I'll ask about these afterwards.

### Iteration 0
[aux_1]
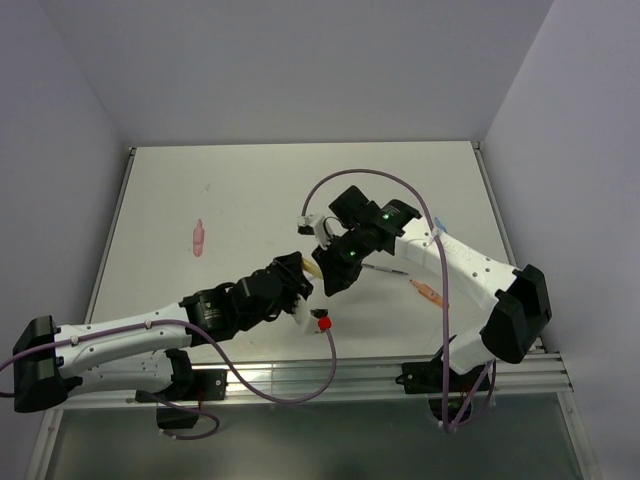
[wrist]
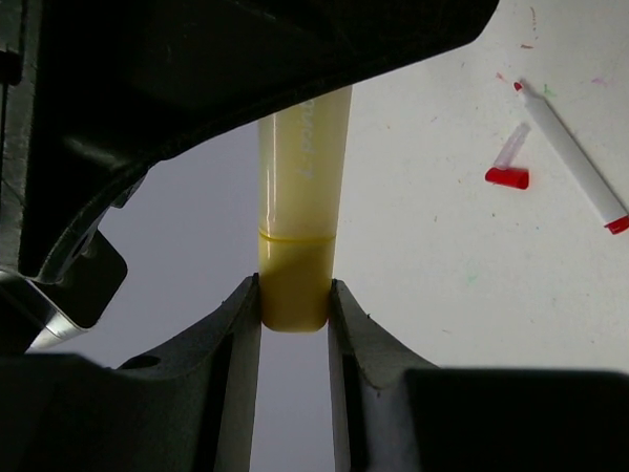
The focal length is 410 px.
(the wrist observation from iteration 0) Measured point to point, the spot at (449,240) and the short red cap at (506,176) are 104 millimeters apart.
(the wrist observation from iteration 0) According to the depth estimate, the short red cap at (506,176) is 292 millimeters from the camera.

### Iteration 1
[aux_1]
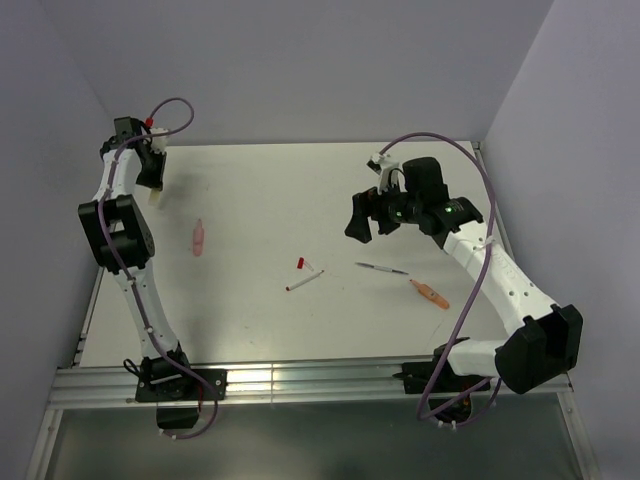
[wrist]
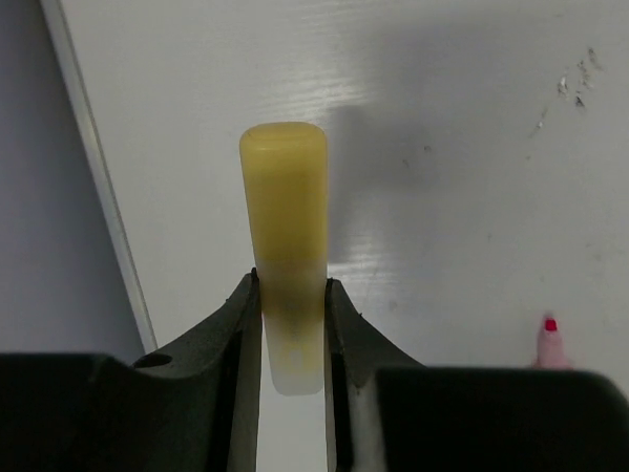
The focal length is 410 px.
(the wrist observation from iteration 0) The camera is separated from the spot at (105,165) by 85 millimeters.
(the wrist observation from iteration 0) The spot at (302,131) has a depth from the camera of 105 millimeters.
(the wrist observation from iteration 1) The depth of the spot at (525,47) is 182 millimeters.
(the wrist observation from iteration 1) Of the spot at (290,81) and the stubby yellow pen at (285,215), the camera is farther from the spot at (290,81).
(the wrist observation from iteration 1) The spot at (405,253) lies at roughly 222 millimeters from the camera.
